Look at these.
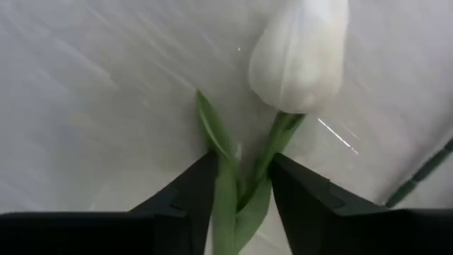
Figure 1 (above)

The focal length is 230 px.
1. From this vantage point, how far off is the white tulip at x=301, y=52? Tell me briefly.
Roughly 8.2 centimeters from the viewpoint.
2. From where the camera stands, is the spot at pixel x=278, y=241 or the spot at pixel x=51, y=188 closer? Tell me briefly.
The spot at pixel x=51, y=188 is closest.
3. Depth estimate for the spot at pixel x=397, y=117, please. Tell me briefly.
The camera is 11.9 centimeters from the spot at pixel x=397, y=117.
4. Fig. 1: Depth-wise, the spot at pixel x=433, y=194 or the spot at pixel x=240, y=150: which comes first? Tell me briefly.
Looks like the spot at pixel x=240, y=150.
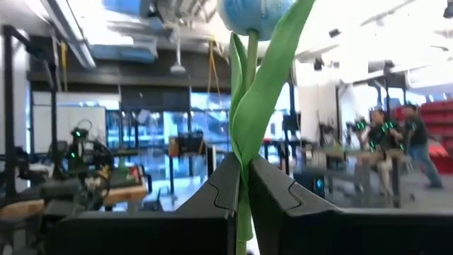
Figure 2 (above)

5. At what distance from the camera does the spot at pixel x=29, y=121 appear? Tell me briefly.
It's about 357.6 centimeters away.
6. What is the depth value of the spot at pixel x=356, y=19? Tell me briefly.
I'd say 270.0 centimeters.
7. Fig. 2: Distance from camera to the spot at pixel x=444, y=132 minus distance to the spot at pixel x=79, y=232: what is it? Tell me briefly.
It's 348.5 centimeters farther away.
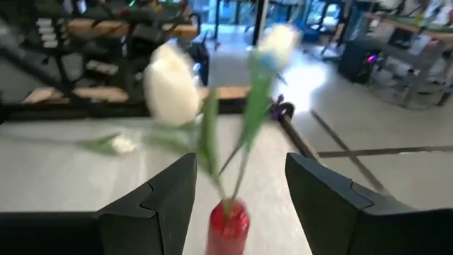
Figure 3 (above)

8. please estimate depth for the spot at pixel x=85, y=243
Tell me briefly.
Roughly 3.3 centimeters from the viewpoint.
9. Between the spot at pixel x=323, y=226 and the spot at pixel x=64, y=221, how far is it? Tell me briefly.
Close to 7.3 centimeters.
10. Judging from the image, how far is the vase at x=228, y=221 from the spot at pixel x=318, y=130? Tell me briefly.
Straight line: 202.1 centimeters.
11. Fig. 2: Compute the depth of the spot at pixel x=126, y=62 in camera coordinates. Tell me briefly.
Roughly 399.7 centimeters from the viewpoint.
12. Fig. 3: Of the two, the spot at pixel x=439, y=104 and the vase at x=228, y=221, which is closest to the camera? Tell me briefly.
It's the vase at x=228, y=221.
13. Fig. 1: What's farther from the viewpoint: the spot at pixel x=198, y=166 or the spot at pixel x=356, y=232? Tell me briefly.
The more distant is the spot at pixel x=198, y=166.
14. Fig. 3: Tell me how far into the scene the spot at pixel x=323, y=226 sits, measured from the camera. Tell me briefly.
That's 7.5 centimeters.
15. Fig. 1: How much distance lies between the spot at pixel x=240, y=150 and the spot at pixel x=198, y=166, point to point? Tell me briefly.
They're about 2.9 centimeters apart.
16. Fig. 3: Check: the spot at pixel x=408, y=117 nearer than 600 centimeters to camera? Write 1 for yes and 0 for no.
1
